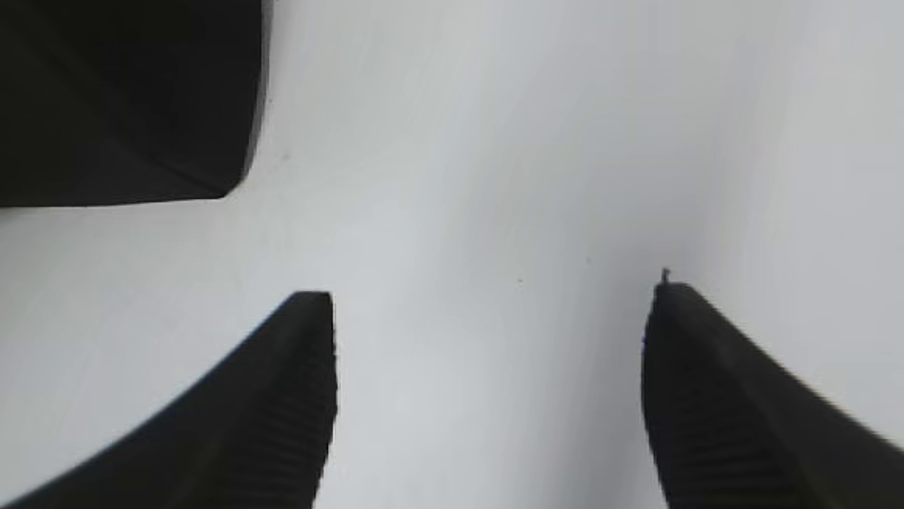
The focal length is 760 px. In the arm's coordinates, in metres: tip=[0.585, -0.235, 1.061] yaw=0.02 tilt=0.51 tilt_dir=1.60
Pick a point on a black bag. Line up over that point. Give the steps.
Black bag: at (117, 33)
Going straight down, the gripper lands at: (486, 282)
Offset right in the image ≈ -0.132 m
Offset up in the image ≈ 0.095 m
Image right, in the arm's axes = (cos(yaw), sin(yaw)) = (cos(0.02), sin(0.02)) = (1.000, 0.020)
Image up, in the arm's axes = (-sin(yaw), cos(yaw)) = (-0.020, 1.000)
Move = offset right · image right + offset up · image up = -0.132 · (1.000, 0.020) + 0.095 · (-0.020, 1.000) = (-0.134, 0.092) m
Target = tip + move = (0.585, -0.235) + (-0.134, 0.092) = (0.451, -0.143) m
Distance to move = √((-0.134)² + 0.092²) = 0.163 m
Lined up to begin with (within 0.02 m)? 0.163 ≥ 0.02, so no
